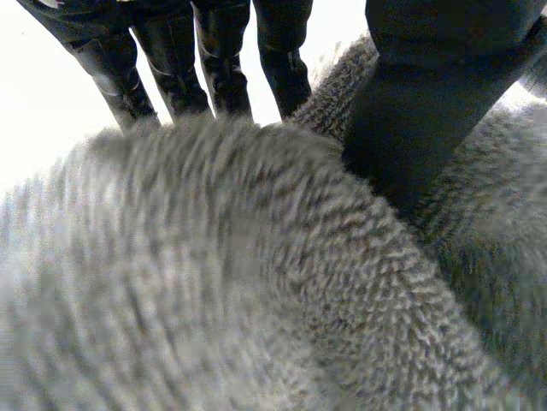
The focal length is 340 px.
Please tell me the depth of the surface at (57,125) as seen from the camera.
around 55.2 centimeters
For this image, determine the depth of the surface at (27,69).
around 51.5 centimeters
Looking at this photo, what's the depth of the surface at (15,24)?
around 49.4 centimeters
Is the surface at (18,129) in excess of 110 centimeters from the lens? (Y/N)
N
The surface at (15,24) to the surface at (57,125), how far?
around 14.8 centimeters
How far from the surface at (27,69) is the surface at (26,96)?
around 4.0 centimeters
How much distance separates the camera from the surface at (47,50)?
around 51.9 centimeters
